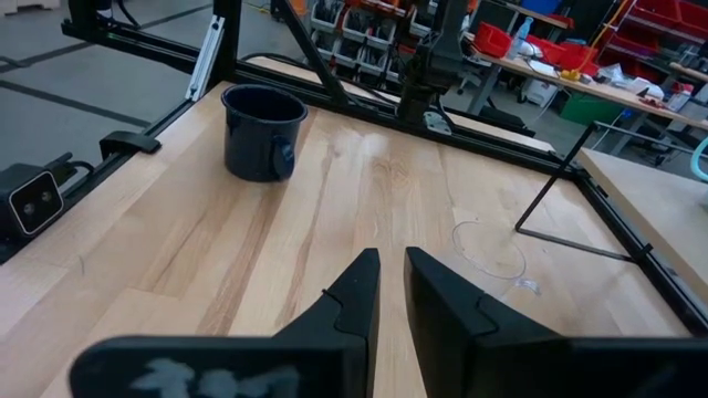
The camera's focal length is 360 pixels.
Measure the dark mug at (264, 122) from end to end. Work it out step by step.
Actual size ≈ 12.5 cm
Edges: (264, 85), (264, 181)
Apparent size = 181 − 85 = 96 px
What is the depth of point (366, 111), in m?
0.67
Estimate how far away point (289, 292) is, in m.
0.33
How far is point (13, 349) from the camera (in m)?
0.24
